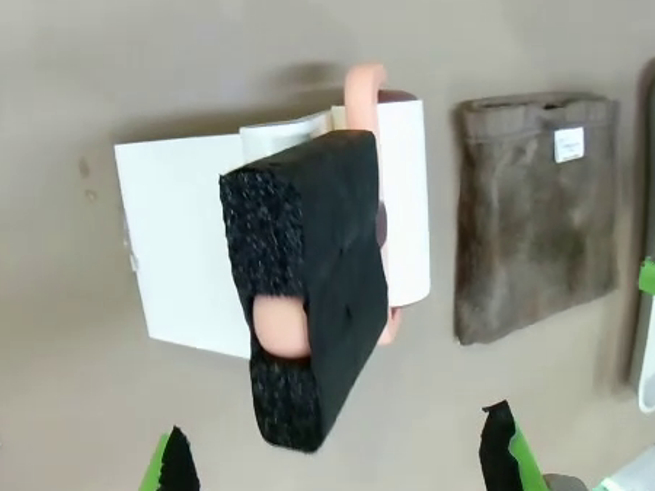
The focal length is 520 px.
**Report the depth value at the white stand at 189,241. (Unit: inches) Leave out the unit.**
9.0

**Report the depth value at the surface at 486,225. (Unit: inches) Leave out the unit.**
12.8

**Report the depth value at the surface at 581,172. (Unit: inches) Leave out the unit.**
14.3

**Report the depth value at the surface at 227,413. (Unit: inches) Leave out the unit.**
11.7

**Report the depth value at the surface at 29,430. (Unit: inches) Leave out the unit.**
9.7

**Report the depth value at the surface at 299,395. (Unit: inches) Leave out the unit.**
5.3

